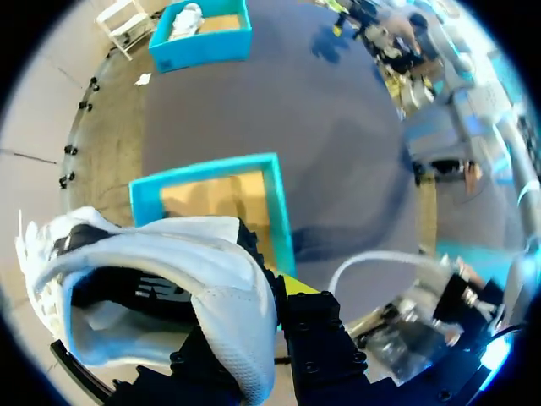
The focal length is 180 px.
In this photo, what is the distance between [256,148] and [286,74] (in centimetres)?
30.1

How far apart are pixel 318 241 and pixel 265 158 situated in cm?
29.5

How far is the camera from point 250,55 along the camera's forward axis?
448 millimetres

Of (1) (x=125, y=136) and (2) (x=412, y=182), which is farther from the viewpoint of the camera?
(1) (x=125, y=136)

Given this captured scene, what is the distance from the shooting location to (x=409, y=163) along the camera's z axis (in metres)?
0.57

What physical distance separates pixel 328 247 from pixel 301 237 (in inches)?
3.75

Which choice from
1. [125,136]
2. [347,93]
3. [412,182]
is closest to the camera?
[347,93]

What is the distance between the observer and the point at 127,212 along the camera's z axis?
1.06 m

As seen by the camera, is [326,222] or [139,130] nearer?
[326,222]

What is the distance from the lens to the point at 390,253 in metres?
0.56

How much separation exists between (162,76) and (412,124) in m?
1.26

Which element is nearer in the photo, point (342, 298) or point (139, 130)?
point (342, 298)

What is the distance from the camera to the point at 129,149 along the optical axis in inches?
41.30

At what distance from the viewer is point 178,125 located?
417mm

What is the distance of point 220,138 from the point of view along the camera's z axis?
44.1cm

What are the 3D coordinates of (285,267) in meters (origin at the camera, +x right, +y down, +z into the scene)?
(0.035, 0.132, 0.376)

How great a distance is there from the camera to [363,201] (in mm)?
523

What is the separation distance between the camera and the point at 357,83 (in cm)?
52.4

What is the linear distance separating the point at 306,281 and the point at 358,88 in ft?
2.40

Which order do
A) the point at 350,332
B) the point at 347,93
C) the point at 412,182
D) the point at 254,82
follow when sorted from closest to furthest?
the point at 254,82 → the point at 347,93 → the point at 412,182 → the point at 350,332

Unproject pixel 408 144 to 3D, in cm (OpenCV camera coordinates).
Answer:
(85.6, -38.6, 79.8)

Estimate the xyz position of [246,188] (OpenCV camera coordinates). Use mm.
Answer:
(-57, -48, 449)

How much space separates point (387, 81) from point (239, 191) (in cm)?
250.4
